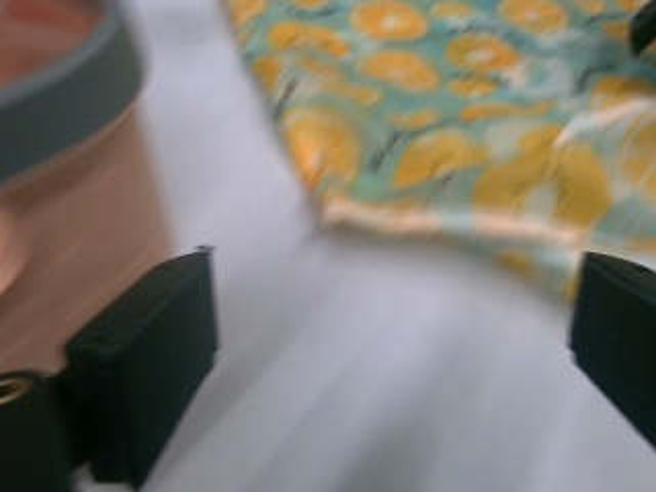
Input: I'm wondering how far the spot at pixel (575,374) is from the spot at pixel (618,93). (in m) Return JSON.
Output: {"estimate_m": 0.187}
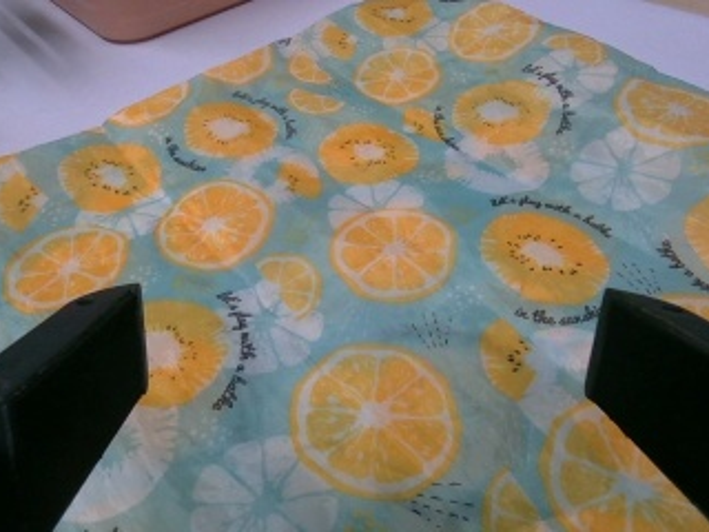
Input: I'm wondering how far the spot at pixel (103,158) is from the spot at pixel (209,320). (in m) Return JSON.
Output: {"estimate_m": 0.118}
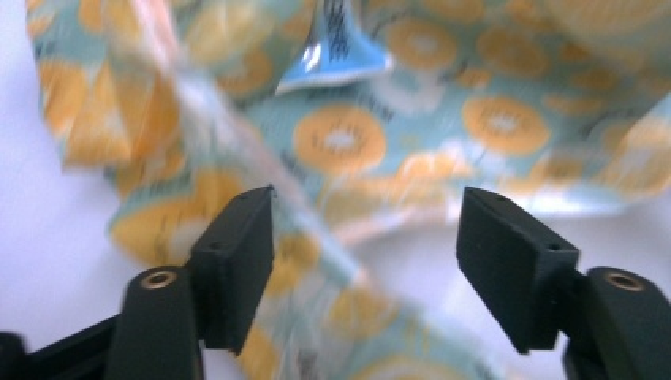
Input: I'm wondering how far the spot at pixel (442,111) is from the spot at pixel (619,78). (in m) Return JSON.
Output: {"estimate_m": 0.130}
